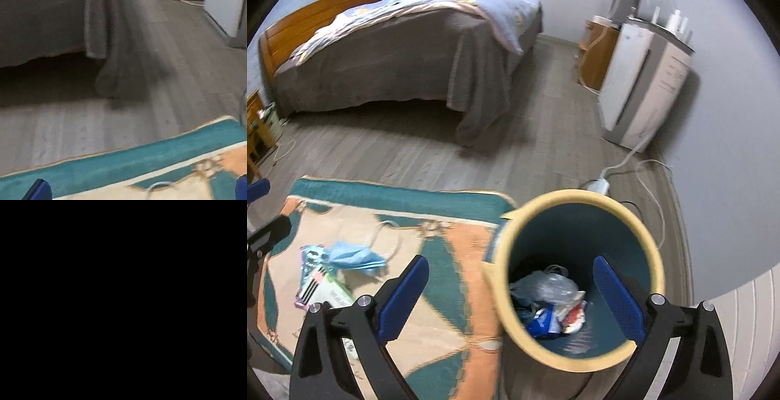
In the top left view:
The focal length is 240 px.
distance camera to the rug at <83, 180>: 0.29 m.
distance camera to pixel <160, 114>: 0.70 m.
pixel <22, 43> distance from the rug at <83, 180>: 0.54 m.
